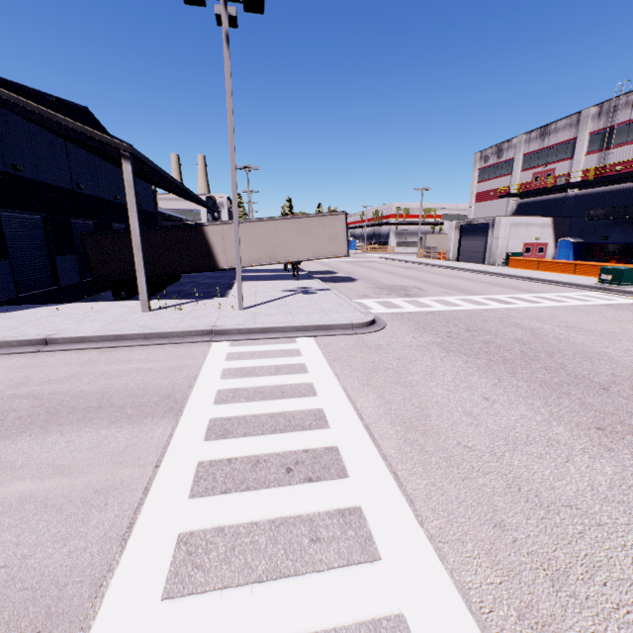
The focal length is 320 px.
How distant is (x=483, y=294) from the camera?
56.2 feet

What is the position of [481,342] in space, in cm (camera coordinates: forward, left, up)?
(900, -468, -75)

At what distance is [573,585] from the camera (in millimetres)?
2670

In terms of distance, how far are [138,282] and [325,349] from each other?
7.39m

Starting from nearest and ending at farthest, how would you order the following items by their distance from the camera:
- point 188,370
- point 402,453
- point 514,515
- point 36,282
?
1. point 514,515
2. point 402,453
3. point 188,370
4. point 36,282

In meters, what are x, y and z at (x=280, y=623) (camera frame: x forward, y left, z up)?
(2.40, 0.27, -2.33)

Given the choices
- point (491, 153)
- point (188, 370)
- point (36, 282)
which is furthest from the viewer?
point (491, 153)

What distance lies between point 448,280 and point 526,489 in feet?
69.3

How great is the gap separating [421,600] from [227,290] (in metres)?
19.1

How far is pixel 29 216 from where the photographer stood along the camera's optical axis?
14.5 metres

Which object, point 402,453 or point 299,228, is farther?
point 299,228

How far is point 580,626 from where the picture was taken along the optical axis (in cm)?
238

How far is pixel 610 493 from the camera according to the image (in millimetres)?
3646

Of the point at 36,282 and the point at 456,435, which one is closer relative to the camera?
the point at 456,435

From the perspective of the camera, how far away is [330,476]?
12.8 ft

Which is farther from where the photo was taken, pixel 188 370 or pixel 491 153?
pixel 491 153

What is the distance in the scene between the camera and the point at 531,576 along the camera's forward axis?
8.99 ft

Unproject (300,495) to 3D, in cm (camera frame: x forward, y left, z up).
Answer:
(361, 19, -203)

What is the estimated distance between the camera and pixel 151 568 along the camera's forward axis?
2801mm

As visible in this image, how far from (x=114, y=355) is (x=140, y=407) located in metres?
3.25

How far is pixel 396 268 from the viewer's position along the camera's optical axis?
32.7 meters

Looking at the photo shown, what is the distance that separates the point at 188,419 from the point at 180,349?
3.67 meters

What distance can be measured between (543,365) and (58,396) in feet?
33.4
